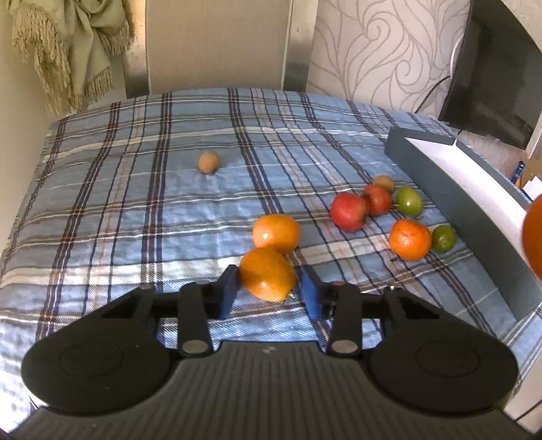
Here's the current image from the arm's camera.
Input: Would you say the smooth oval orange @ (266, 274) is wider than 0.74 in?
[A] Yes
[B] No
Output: A
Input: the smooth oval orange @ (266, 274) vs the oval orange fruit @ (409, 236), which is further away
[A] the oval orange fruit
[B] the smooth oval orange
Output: A
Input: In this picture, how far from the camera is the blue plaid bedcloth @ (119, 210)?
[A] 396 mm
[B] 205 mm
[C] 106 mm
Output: B
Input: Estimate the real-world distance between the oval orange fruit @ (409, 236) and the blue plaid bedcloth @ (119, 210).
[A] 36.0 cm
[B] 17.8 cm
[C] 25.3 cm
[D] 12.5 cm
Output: C
